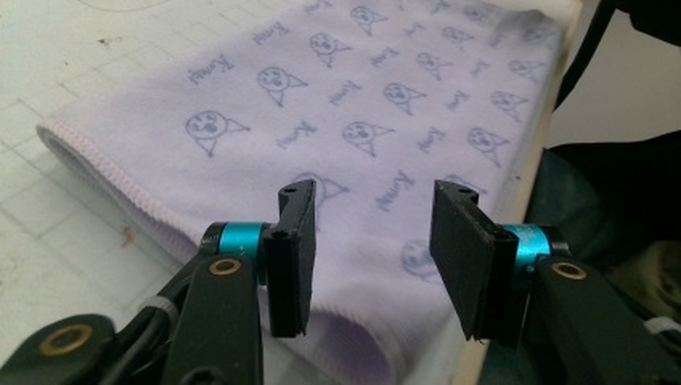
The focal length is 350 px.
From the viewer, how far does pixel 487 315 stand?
7.5cm

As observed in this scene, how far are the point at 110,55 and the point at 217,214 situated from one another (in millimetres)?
136

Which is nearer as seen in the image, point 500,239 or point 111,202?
point 500,239

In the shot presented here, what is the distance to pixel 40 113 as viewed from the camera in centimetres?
17.1

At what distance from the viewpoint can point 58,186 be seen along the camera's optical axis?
0.498 ft

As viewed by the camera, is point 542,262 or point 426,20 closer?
point 542,262

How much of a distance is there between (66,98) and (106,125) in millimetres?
47

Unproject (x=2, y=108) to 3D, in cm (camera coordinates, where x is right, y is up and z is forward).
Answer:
(-16.3, 4.1, 16.7)

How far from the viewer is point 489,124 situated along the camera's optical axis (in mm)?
238

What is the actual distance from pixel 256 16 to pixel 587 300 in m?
0.275

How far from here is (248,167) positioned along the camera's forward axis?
6.91 inches

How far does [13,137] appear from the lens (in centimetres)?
16.0

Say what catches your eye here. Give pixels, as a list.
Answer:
- cloth [322,103]

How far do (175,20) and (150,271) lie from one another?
183 millimetres

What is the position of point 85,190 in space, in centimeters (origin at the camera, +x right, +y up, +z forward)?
(-11.4, 0.1, 15.4)

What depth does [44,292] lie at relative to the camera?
0.128 meters

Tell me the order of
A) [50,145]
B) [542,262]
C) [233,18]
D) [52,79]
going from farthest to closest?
[233,18]
[52,79]
[50,145]
[542,262]

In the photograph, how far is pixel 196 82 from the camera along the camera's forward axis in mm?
192
